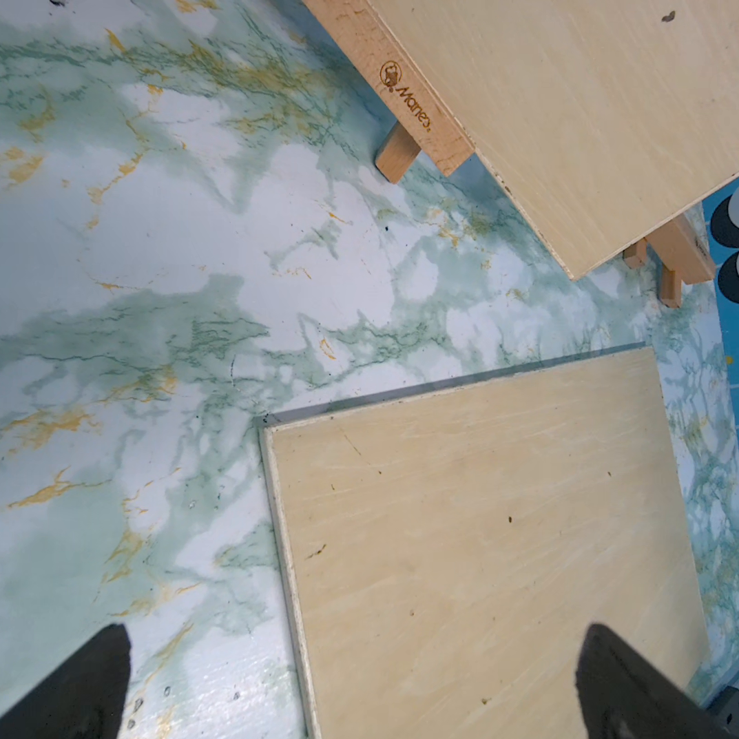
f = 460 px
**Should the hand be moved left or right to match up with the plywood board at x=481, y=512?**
Right.

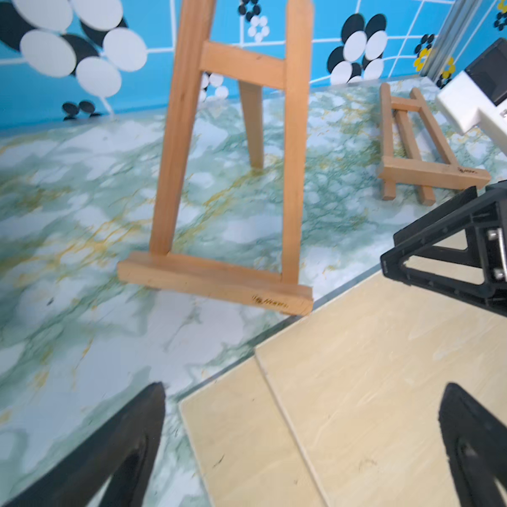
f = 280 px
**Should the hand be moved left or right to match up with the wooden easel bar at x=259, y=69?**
Left.

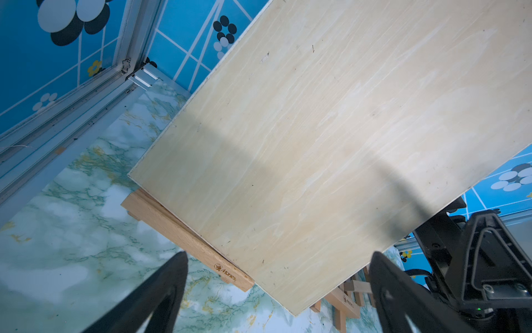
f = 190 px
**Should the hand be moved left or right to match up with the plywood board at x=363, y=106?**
Right.

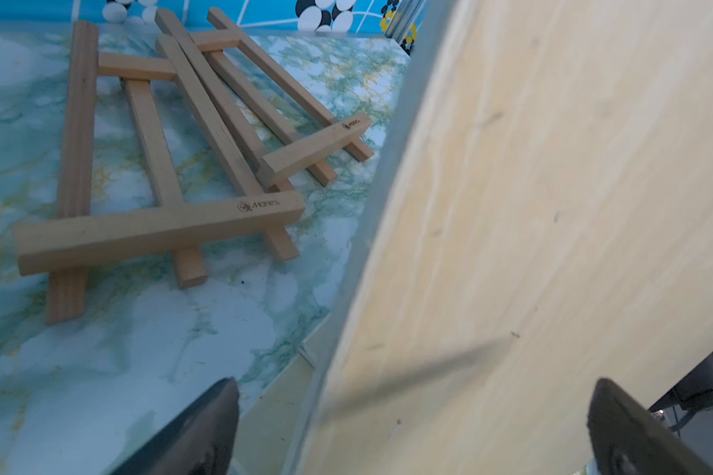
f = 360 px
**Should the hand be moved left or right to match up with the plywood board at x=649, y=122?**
Right.

